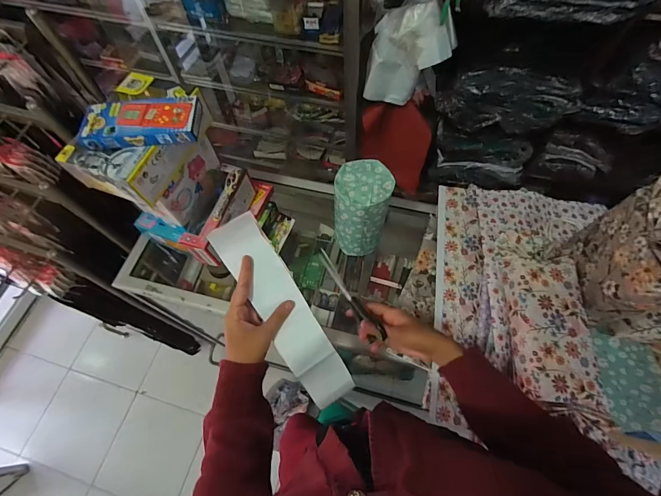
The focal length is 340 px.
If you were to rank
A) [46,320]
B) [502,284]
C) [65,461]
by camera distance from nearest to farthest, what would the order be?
[502,284] < [65,461] < [46,320]

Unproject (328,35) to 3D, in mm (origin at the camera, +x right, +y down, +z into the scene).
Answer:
(-6, -674, 1080)

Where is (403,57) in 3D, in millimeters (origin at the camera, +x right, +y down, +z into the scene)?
(216, -564, 1006)

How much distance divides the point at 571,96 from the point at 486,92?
243 mm

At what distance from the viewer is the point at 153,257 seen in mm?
1014

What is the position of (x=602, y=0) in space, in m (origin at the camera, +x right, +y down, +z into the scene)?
(0.634, -0.577, 0.793)

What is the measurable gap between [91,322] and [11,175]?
1373mm

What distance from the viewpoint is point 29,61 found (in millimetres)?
612

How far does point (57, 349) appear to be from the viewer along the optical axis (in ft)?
5.670

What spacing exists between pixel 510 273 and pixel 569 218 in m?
0.257

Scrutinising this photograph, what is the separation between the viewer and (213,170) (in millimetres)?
709

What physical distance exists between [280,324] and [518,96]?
3.555 feet

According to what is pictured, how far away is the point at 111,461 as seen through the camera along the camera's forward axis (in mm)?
1449

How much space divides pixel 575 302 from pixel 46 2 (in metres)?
1.960

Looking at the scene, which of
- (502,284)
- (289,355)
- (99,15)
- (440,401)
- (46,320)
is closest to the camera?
(289,355)

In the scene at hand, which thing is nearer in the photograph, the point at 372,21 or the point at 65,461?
the point at 372,21

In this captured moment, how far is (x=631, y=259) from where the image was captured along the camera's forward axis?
530 millimetres

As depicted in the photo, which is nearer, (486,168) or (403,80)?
(403,80)

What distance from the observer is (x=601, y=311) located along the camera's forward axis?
0.583m

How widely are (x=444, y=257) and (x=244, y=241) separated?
0.447m

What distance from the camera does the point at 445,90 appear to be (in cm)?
113.2

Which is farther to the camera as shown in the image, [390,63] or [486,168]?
[486,168]

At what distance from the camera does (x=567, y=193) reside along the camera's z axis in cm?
145.1
